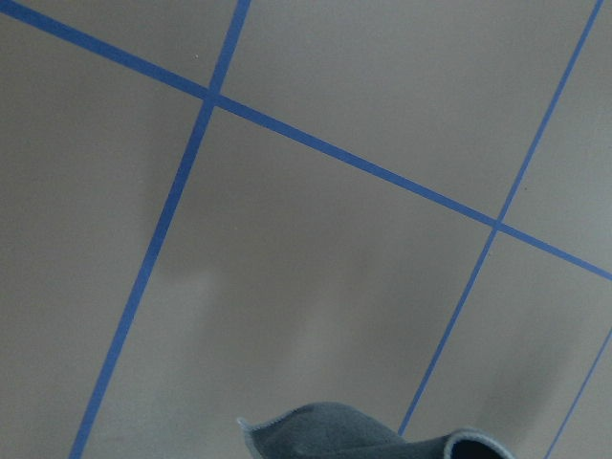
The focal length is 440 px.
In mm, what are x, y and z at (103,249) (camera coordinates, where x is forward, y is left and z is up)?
(362, 165, -14)

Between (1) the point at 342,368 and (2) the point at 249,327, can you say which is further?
(1) the point at 342,368

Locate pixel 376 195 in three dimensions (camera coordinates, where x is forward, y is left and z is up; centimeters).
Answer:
(46.8, -7.3, 3.9)

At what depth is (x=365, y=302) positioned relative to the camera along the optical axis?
0.504 metres

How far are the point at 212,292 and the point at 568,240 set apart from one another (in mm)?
523

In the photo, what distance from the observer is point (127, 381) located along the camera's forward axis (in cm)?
40.2

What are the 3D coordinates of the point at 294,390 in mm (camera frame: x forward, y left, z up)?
(492, 14, -175)

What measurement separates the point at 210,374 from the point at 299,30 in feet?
1.087

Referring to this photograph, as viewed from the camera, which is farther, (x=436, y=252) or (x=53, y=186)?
(x=436, y=252)

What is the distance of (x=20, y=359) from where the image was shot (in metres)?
0.357

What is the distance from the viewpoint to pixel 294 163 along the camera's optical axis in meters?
0.416

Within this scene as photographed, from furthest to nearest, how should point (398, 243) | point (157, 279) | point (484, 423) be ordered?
point (484, 423) > point (398, 243) > point (157, 279)

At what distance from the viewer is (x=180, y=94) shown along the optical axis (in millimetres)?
355

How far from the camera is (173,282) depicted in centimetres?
39.6

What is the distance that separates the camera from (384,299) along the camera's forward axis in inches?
20.30

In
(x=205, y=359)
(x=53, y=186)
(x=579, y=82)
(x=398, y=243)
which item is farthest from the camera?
(x=579, y=82)

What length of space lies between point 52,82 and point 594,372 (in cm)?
91.9

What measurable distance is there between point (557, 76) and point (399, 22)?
0.247 meters

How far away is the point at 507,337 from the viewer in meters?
0.644

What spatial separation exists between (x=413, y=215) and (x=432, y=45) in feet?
0.582

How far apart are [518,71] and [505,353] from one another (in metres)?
0.394

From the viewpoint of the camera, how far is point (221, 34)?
356mm
